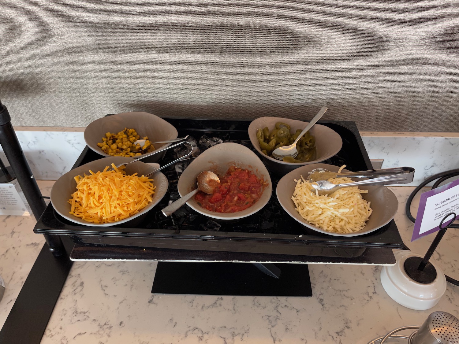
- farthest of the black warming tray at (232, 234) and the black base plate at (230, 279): The black base plate.
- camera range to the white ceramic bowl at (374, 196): 57.2 centimetres.
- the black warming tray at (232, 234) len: 50.5 centimetres.
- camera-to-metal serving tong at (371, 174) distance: 54.9 centimetres.
